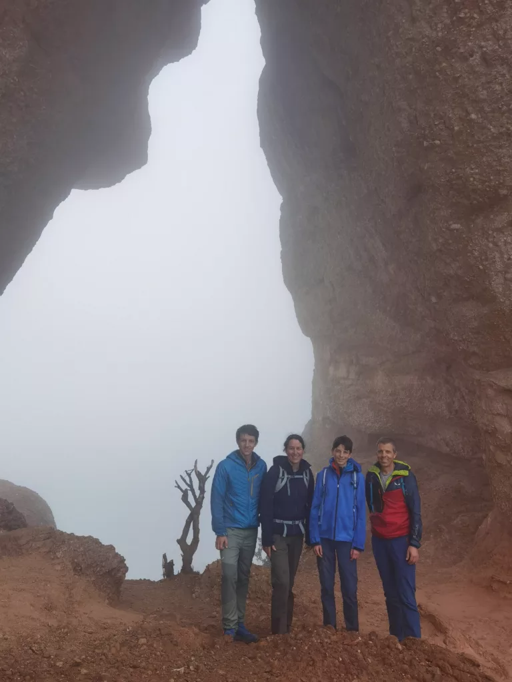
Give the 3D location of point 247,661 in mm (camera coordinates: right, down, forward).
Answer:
(-100, 3841, 5145)

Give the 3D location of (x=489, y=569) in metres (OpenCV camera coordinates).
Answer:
(5.28, 5.18, 9.72)

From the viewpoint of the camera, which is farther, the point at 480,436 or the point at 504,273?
the point at 480,436

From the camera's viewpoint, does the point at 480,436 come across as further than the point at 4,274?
No

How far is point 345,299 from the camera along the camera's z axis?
19.1m

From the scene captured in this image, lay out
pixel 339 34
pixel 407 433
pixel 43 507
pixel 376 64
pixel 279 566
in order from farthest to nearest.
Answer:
pixel 43 507 > pixel 407 433 > pixel 339 34 > pixel 376 64 > pixel 279 566

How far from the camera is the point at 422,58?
9.85 meters

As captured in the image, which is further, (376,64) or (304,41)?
(304,41)

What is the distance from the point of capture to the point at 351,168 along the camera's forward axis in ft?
50.2

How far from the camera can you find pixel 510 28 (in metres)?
8.77

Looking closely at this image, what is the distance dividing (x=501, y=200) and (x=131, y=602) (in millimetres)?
12600

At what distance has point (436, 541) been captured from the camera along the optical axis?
1241 centimetres

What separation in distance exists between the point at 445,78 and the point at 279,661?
11.4 meters

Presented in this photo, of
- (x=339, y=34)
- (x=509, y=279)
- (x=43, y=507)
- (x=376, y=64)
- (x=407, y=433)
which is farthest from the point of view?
(x=43, y=507)

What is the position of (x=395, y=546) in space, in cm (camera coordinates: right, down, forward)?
(192, 284, 594)

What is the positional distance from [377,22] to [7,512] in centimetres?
1686

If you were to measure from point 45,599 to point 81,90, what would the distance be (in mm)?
18130

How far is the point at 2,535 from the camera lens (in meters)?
10.3

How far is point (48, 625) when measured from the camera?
6746 millimetres

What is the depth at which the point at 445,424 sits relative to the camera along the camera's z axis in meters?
14.8

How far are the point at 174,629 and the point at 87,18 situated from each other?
19.9m

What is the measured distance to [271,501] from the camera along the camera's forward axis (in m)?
6.23

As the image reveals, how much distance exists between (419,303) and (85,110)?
52.9 ft
